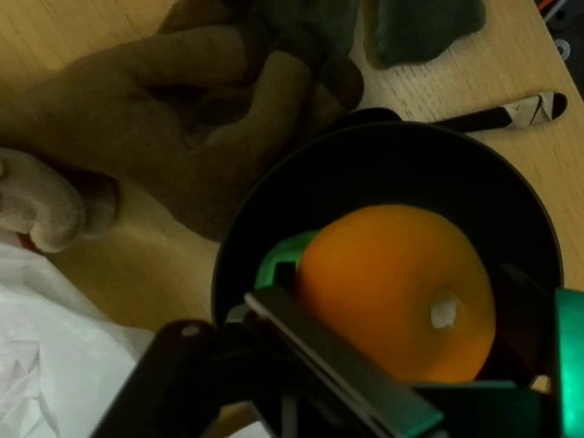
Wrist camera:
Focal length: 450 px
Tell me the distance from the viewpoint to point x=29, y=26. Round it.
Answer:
about 25 centimetres
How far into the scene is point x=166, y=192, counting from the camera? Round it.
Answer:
about 22 centimetres
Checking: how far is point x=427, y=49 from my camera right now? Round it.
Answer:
about 25 centimetres
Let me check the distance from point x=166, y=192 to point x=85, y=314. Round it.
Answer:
about 7 centimetres
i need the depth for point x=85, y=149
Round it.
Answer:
about 21 centimetres
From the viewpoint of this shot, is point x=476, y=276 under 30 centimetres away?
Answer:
yes
